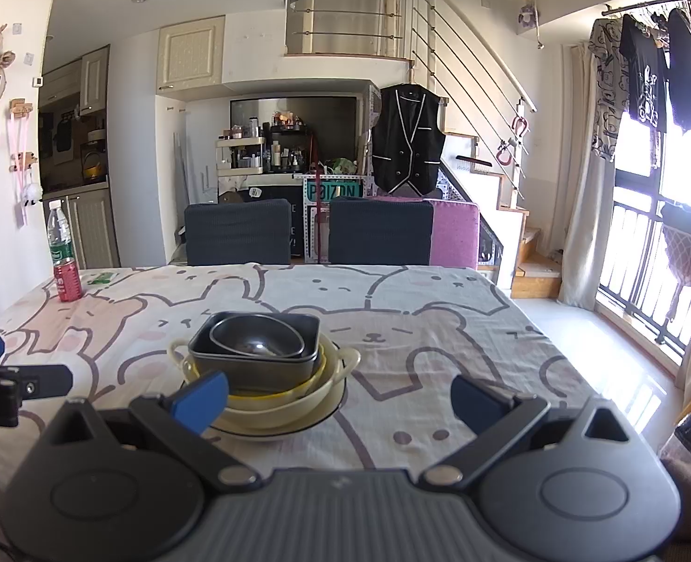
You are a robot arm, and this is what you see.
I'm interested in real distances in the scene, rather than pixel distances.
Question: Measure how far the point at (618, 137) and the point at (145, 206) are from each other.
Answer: 3.17 m.

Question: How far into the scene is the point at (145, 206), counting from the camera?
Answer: 2.14 m.

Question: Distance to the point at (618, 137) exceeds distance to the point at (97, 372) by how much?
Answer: 1.07 m.

